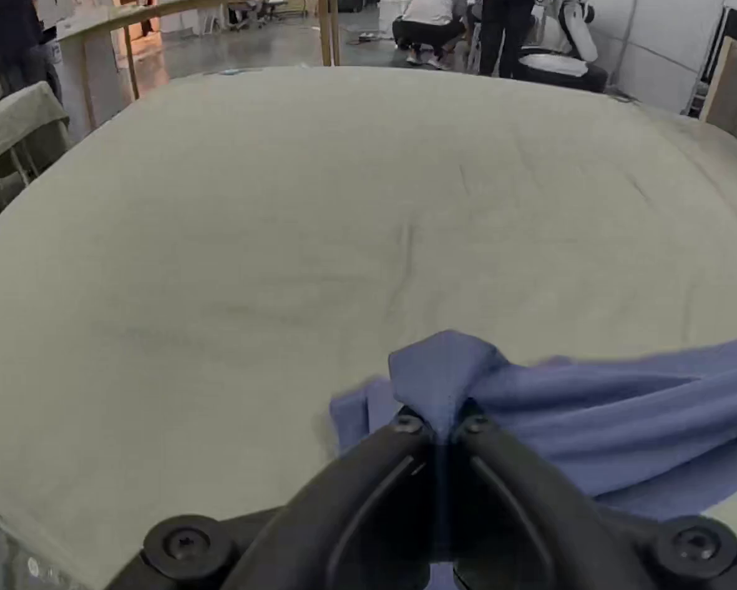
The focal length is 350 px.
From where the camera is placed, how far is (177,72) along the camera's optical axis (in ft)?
10.50

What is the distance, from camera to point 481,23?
6.343ft

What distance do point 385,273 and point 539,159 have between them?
35.3 cm

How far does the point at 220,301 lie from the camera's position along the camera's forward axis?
0.31 meters

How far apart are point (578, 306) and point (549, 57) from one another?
2534 mm

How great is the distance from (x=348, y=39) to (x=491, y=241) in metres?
4.41

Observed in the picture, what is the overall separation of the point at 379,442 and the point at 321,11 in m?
1.90

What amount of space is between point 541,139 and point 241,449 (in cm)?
63.9

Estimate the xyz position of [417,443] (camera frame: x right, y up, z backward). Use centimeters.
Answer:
(1.2, -4.1, -9.1)

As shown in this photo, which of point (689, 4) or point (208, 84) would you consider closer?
point (208, 84)

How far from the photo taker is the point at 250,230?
375mm

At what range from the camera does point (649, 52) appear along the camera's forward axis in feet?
6.07

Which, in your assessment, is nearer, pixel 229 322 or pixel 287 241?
pixel 229 322

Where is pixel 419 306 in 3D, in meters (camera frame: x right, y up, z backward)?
(0.043, -0.010, -0.297)

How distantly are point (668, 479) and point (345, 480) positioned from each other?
0.575 ft

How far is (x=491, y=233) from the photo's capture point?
360 mm

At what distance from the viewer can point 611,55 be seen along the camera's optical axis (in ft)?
7.63

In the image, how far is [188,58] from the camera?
12.165ft

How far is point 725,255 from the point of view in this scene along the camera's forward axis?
0.32 metres

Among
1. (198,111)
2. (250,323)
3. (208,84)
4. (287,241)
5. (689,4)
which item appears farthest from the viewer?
(689,4)

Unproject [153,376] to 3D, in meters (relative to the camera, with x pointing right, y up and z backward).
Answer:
(-0.175, -0.069, -0.255)

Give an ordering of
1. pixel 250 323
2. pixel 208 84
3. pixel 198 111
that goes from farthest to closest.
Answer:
pixel 208 84 > pixel 198 111 > pixel 250 323

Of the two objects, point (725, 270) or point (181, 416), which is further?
point (725, 270)
